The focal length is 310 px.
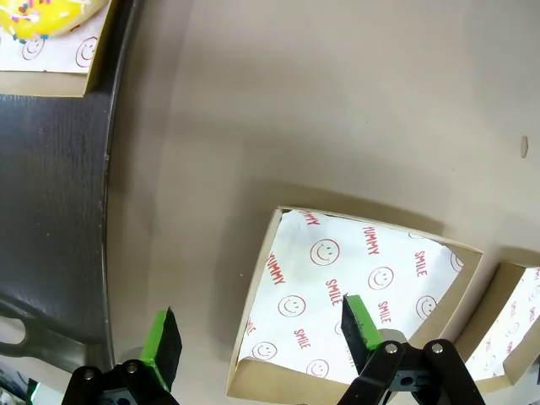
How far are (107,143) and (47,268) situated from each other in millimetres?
122

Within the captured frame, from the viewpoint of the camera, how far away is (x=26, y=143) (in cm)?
14.9

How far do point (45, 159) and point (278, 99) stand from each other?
146 mm

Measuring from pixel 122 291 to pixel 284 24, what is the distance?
19.4 centimetres

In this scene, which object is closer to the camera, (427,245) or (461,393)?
(461,393)

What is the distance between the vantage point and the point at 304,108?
0.16 m

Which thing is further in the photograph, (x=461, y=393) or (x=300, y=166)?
(x=300, y=166)

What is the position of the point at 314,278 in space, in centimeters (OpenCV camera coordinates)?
(3.1, 4.5, 18.9)

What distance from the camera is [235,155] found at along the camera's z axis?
0.534 ft

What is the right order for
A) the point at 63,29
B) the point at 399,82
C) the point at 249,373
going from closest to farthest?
the point at 63,29 → the point at 399,82 → the point at 249,373

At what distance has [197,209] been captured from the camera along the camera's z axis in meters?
0.17

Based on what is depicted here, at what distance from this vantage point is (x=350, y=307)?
12.1cm

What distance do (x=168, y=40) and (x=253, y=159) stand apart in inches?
3.19

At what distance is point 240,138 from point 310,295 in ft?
0.36

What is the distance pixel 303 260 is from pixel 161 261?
88 mm

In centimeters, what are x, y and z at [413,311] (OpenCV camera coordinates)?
(10.7, 7.4, 19.4)

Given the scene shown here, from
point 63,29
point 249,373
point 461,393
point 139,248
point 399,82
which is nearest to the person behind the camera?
point 461,393

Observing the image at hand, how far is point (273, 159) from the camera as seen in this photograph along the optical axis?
0.539 feet

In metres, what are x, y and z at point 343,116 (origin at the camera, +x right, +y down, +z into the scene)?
(0.043, -0.050, 0.158)

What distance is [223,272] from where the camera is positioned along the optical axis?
7.33 inches

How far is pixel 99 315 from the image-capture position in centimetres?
19.3

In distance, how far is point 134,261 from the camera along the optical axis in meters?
0.18

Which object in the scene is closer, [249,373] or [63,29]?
[63,29]
